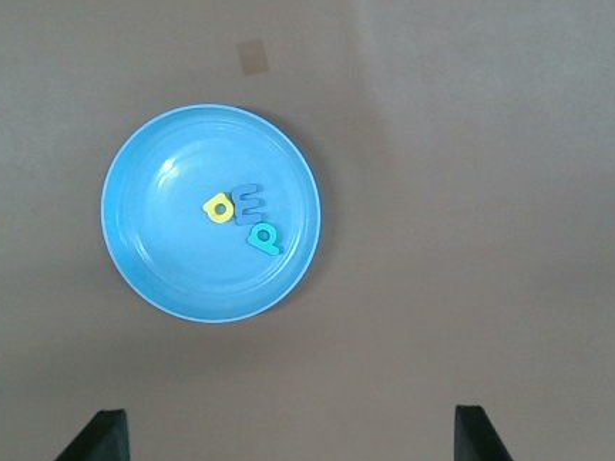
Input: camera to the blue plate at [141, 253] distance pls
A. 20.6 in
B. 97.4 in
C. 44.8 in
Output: A. 20.6 in
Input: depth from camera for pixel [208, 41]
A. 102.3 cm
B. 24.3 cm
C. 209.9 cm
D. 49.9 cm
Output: D. 49.9 cm
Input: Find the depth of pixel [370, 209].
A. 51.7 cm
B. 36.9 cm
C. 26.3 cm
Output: A. 51.7 cm
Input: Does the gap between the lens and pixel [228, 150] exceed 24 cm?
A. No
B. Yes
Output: B. Yes
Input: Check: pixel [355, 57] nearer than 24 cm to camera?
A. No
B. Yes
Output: A. No
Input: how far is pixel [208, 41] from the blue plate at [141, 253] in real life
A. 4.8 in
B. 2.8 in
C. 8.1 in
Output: C. 8.1 in
